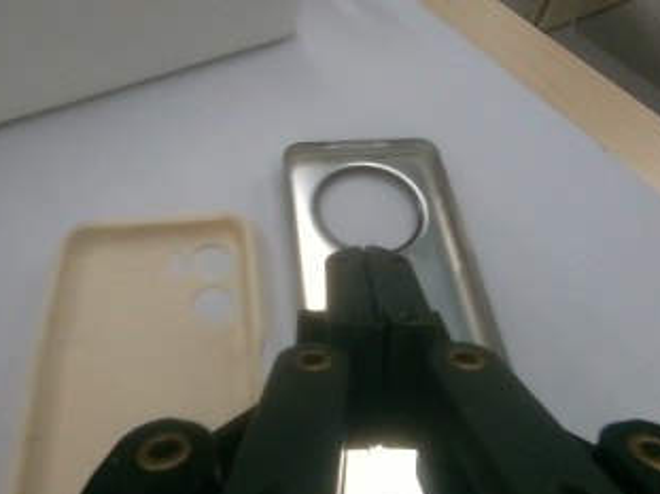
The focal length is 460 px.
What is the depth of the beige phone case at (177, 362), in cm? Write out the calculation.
Real span: about 8.4 cm
Opposite edges: (37, 362), (259, 362)
Span in the image = 259 - 37 = 222 px
Depth = focal length * real span / span in the image = 460 * 8.4 / 222 = 17.4 cm
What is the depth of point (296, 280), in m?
0.204
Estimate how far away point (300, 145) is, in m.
0.246
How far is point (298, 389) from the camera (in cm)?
6.3
